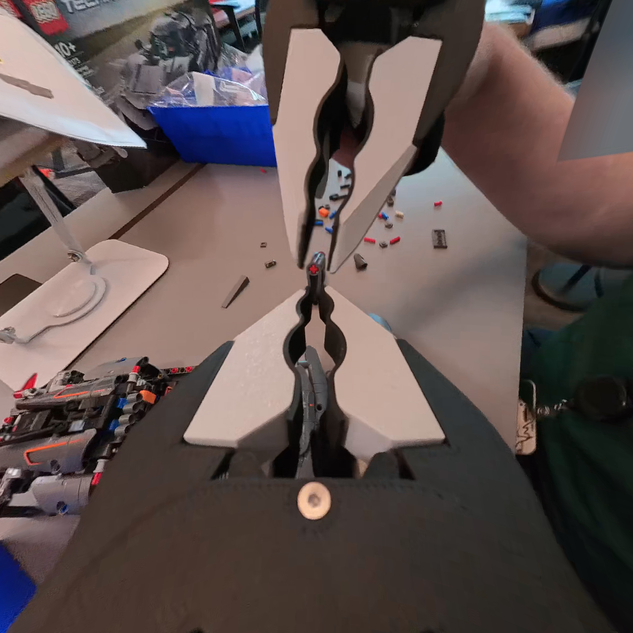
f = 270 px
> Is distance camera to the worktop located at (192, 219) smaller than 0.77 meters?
yes
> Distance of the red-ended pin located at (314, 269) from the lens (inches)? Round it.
5 inches
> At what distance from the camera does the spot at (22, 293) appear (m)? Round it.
0.39 meters
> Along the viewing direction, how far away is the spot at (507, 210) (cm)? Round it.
27 centimeters
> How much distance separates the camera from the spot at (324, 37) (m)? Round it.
0.12 meters
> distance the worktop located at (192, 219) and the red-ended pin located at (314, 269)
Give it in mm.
402 millimeters
